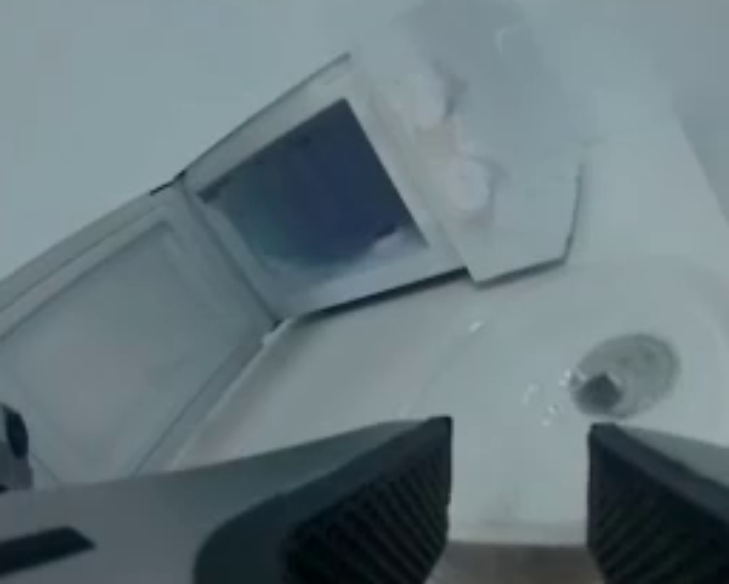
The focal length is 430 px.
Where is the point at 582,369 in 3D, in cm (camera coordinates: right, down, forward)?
(13.2, 5.4, 24.4)

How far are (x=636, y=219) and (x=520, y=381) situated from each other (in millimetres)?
195

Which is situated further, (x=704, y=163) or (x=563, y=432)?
(x=704, y=163)

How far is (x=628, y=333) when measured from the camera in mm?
240

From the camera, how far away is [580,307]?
0.291 meters

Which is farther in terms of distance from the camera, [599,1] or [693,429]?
[599,1]

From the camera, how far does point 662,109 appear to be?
453mm

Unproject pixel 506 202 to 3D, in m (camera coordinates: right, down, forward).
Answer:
(0.110, -0.070, 0.321)

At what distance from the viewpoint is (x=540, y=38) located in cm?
49.0

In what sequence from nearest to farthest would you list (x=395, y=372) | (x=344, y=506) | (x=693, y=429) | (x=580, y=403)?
(x=344, y=506) → (x=693, y=429) → (x=580, y=403) → (x=395, y=372)

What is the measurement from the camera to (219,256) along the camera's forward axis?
1.901ft

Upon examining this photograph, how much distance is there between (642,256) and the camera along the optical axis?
28.5cm

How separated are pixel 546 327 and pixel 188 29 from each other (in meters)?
0.932

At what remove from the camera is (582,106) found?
1.688 feet

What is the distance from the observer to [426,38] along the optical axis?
270mm

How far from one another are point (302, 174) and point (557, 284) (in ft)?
1.603

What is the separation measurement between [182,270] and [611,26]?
0.642m

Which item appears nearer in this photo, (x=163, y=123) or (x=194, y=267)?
(x=194, y=267)

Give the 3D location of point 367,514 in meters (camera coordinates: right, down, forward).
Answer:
(-0.001, 0.043, 0.083)

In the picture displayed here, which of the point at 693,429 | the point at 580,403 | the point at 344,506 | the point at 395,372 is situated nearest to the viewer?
the point at 344,506

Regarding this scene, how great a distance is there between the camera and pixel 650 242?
0.955ft

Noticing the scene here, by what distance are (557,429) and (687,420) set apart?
0.242 ft

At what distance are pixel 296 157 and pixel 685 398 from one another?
646 millimetres
